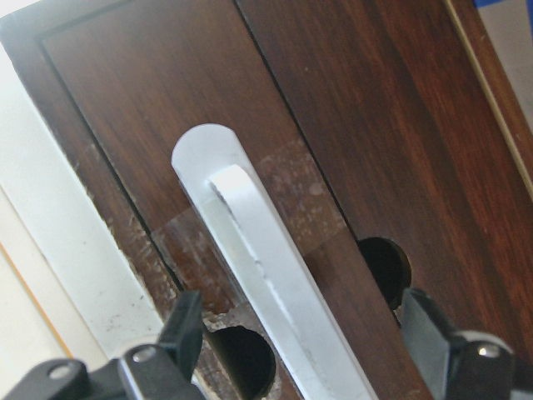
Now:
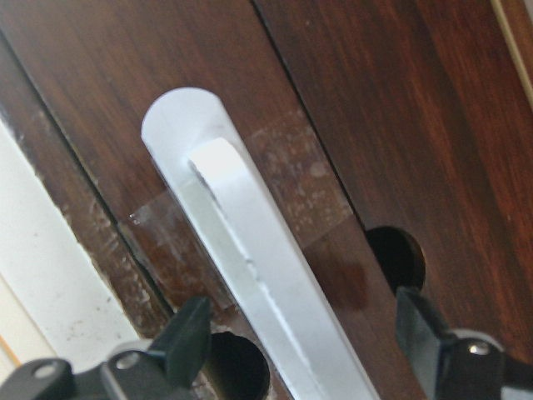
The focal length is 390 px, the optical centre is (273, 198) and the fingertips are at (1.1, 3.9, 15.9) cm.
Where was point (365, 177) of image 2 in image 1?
[356, 195]
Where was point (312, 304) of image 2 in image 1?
[309, 298]
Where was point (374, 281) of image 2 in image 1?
[366, 284]
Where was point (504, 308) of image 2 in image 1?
[484, 310]
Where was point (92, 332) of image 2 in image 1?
[127, 325]
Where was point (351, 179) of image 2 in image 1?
[344, 197]
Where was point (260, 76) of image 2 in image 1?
[267, 113]
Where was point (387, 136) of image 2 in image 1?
[375, 160]
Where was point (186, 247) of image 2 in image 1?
[206, 254]
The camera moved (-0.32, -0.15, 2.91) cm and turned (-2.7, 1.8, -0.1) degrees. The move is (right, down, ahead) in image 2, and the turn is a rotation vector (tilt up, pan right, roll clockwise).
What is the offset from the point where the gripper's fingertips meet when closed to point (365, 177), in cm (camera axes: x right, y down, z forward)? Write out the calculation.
Same point in image 1: (356, 195)
Lens distortion: small
With the camera's turn undone = (356, 195) rotated by (2.7, -1.8, 0.1) degrees = (343, 177)
Shift in x = 343 - 365 = -22 px
Pixels from centre = 343 - 273 = 70 px
Depth = (focal length · move right - pixels from centre · move ahead) / shift = (390 · (-0.32) - 70 · 2.91) / (-22) = (-124.8 - 203.7) / (-22) = -328.5 / (-22) = 14.9 cm
Right of the camera = (x - centre x) · depth / focal length = (365 - 273) · 14.9 / 390 = 3.5 cm
Down from the camera = (y - centre y) · depth / focal length = (177 - 198) · 14.9 / 390 = -0.8 cm
Offset = (right, down, depth) - fingertips = (3.5, -0.8, 14.9) - (1.1, 3.9, 15.9) = (2.4, -4.7, -1.0) cm
Would closing now pinch that exact spot? no
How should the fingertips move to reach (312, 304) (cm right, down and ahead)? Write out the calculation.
Same point in image 1: (309, 298)
Lens distortion: small
With the camera's turn undone = (309, 298) rotated by (2.7, -1.8, 0.1) degrees = (296, 278)
Shift in y = 278 - 304 = -26 px
Pixels from centre = 278 - 198 = 80 px
Depth = (focal length · move down - pixels from centre · move ahead) / shift = (390 · (-0.15) - 80 · 2.91) / (-26) = (-58.5 - 232.8) / (-26) = -291.3 / (-26) = 11.2 cm
Right of the camera = (x - centre x) · depth / focal length = (312 - 273) · 11.2 / 390 = 1.1 cm
Down from the camera = (y - centre y) · depth / focal length = (304 - 198) · 11.2 / 390 = 3.0 cm
Offset = (right, down, depth) - fingertips = (1.1, 3.0, 11.2) - (1.1, 3.9, 15.9) = (0.0, -0.9, -4.7) cm
Would closing now pinch that exact spot? maybe
